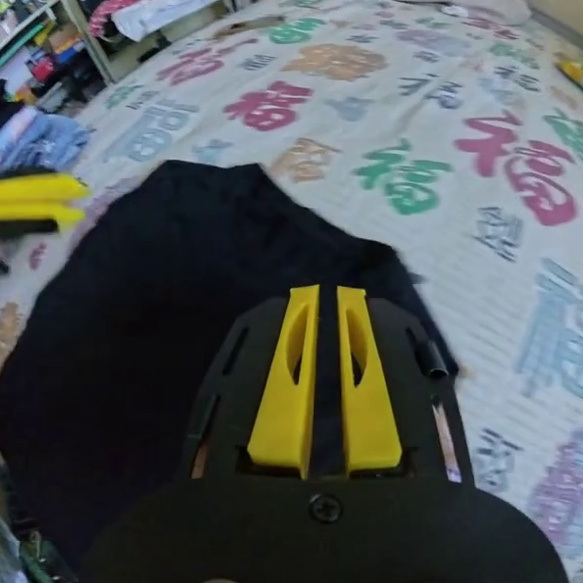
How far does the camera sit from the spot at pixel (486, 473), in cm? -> It's 17.1 centimetres away.
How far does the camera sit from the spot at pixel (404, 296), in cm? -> It's 21.9 centimetres away.
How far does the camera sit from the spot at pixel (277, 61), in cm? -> It's 41.5 centimetres away.
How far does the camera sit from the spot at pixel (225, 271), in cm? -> It's 26.9 centimetres away.
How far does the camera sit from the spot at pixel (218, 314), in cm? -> It's 25.8 centimetres away.
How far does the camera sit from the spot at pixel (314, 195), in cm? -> It's 28.6 centimetres away.
